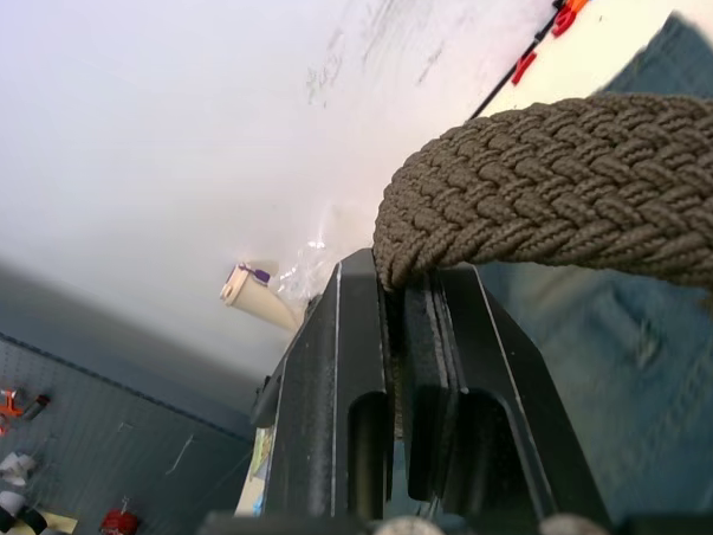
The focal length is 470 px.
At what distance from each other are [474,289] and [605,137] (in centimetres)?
3.0

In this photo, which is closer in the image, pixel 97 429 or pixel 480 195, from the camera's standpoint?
pixel 480 195

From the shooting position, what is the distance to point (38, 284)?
977 millimetres

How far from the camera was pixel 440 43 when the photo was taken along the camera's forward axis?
59.4cm

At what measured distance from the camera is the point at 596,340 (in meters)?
0.277

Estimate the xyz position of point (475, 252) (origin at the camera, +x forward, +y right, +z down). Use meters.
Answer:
(0.066, 0.017, -0.002)

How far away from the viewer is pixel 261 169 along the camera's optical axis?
74.5 centimetres

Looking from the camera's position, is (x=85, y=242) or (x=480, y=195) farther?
(x=85, y=242)

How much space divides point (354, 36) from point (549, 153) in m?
0.609

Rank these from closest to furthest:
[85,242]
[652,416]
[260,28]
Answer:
1. [652,416]
2. [260,28]
3. [85,242]

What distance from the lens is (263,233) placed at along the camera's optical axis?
0.822 metres

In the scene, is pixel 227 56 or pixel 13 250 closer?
pixel 227 56

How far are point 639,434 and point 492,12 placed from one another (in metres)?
0.528

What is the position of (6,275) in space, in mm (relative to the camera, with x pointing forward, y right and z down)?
(974, -738, 16)

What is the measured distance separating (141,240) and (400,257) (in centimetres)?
89.7

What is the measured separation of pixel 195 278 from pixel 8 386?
50.1 centimetres

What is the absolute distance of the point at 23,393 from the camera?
1.010 m

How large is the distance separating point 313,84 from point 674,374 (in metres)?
0.572

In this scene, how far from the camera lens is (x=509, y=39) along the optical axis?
1.909 feet

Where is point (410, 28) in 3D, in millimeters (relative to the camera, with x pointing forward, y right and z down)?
(588, 70, -310)

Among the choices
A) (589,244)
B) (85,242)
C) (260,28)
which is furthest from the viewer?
(85,242)

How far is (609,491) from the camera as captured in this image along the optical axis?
22.2 cm

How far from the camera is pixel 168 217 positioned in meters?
0.828
